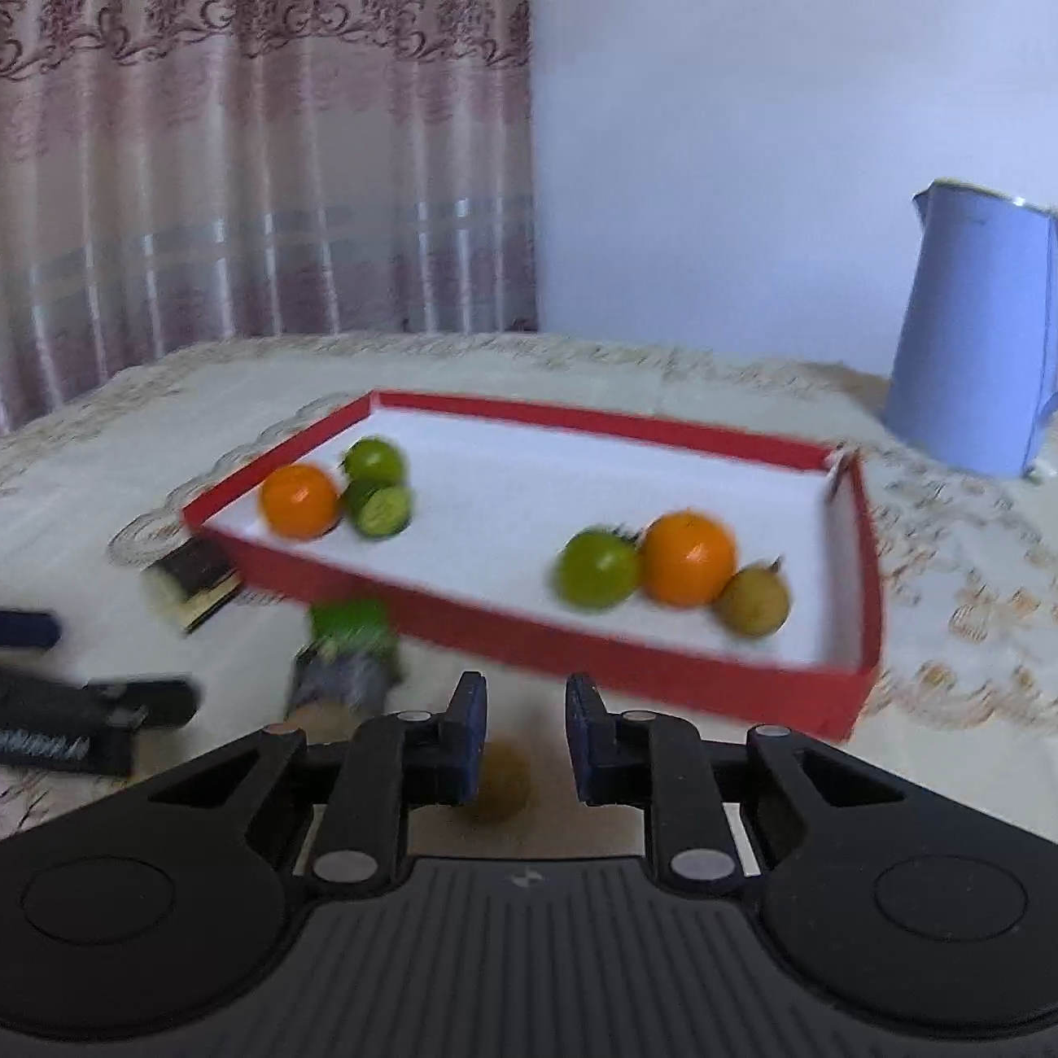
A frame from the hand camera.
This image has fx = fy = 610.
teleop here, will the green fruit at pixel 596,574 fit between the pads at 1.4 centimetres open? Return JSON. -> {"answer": false}
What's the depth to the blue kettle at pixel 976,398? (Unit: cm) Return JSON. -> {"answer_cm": 35.7}
